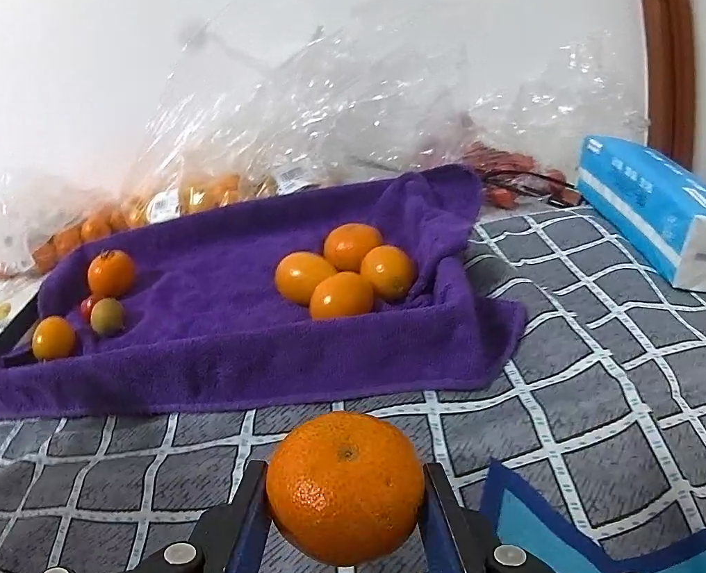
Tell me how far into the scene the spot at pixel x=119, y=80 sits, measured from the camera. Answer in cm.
46.4
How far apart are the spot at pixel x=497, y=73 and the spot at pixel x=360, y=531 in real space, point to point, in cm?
53.3
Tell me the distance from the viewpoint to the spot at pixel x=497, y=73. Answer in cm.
46.7
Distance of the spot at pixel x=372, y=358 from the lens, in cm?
18.3
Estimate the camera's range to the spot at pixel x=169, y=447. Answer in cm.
17.7
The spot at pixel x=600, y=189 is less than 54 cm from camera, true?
Yep
